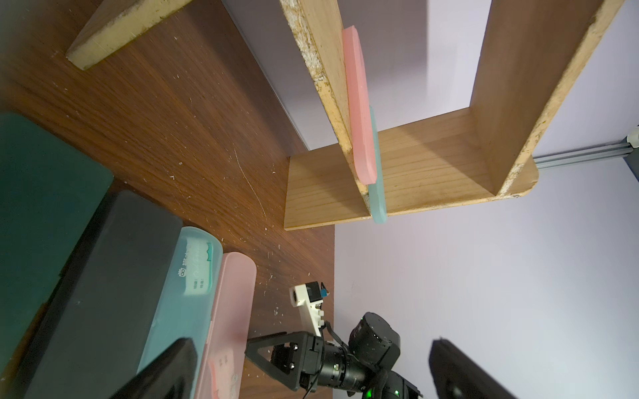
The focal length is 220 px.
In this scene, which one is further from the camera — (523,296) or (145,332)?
(523,296)

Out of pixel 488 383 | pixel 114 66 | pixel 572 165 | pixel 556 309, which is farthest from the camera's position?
pixel 572 165

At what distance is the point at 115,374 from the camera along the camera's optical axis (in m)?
0.187

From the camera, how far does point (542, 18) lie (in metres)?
0.221

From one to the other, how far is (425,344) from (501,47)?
0.700 metres

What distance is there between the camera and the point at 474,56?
1.653 feet

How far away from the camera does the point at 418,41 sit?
0.486 meters

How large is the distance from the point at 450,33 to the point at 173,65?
0.529m

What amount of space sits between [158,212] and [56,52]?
152 millimetres

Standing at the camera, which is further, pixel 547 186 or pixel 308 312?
pixel 547 186

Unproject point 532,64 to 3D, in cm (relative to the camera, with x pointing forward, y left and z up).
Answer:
(24.3, -23.0, 15.5)

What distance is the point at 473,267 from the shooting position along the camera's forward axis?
2.349 feet

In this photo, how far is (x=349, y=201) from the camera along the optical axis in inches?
19.05

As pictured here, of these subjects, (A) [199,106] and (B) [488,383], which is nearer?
(B) [488,383]

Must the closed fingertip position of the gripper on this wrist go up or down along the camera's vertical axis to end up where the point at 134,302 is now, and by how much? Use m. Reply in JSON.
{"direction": "down", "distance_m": 0.024}

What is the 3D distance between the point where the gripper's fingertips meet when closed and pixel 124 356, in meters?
0.209

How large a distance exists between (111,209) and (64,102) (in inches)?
3.87

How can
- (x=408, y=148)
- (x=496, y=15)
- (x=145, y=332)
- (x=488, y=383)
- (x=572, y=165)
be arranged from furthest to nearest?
1. (x=572, y=165)
2. (x=408, y=148)
3. (x=496, y=15)
4. (x=145, y=332)
5. (x=488, y=383)

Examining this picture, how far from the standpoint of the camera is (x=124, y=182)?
0.237 metres

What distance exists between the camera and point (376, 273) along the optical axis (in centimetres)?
81.4

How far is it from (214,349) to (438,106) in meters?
0.720

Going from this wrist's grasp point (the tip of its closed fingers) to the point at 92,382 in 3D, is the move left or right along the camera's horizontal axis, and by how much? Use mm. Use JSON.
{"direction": "left", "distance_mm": 178}

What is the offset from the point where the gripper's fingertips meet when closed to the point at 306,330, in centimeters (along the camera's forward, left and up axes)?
(27.1, 2.2, -12.2)

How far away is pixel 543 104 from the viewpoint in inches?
9.22

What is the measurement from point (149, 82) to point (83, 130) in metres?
0.102

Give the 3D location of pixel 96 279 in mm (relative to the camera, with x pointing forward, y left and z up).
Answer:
(185, 185, -48)

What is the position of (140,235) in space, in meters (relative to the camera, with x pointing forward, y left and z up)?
(0.221, 0.177, -0.017)
